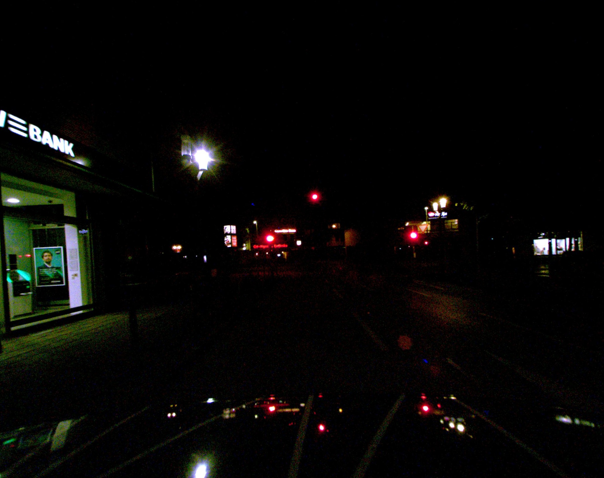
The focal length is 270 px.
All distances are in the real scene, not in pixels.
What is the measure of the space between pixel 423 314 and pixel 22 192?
10579 mm

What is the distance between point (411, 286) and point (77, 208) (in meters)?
13.1

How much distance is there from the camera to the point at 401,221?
46.3m

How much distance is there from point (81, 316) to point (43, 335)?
1.45 meters

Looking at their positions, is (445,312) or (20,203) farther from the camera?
(20,203)

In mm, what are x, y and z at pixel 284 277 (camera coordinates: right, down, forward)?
(-1170, 3054, 21355)

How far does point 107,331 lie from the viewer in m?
6.48

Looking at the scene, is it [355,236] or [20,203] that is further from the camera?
[355,236]

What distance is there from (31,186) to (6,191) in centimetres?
77

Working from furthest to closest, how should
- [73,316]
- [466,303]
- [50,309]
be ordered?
[50,309], [466,303], [73,316]

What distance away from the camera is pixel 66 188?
7.07 metres

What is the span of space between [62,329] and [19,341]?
1.08m

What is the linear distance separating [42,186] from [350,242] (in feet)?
194

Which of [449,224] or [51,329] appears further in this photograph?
[449,224]

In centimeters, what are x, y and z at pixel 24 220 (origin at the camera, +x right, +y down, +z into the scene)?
(-604, -37, 633)

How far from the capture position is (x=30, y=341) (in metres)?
5.89

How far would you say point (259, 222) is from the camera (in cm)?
5602

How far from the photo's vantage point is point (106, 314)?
28.0 ft

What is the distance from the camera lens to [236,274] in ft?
91.5

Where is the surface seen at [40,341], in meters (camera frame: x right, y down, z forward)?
(-5.49, 2.19, 5.90)

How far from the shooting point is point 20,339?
5.93 metres

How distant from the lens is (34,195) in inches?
293

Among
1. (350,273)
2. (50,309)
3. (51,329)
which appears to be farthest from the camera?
(350,273)
